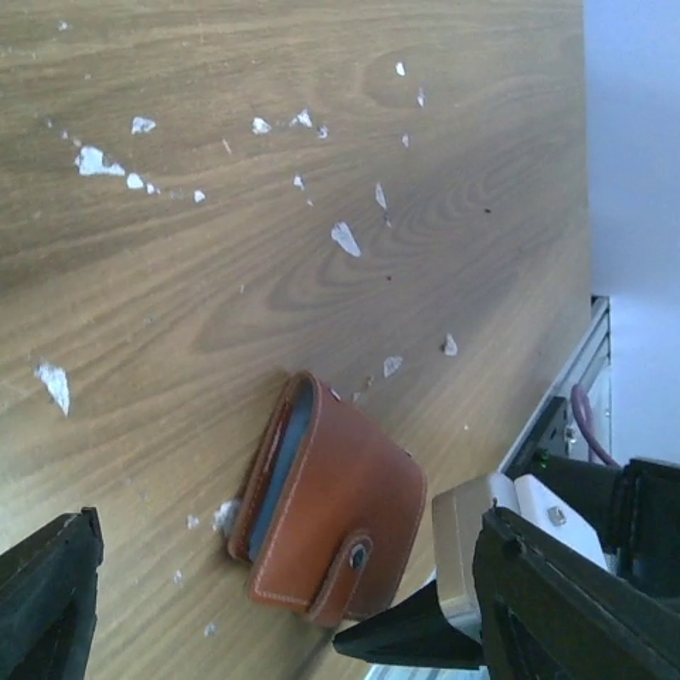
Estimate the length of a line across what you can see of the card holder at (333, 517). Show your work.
Physical span ≈ 7.8 cm
Edges: (282, 607), (373, 423)
Apparent span = √((373 - 282)² + (607 - 423)²) = 205 px
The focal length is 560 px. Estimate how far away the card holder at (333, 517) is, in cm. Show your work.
Depth = focal length · physical span / apparent span = 560 · 7.8 / 205 = 21.3 cm
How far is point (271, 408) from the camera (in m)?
0.21
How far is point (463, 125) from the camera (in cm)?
31.3
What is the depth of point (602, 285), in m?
0.61
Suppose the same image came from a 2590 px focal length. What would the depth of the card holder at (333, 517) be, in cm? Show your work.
Depth = focal length · physical span / apparent span = 2590 · 7.8 / 205 = 98.5 cm
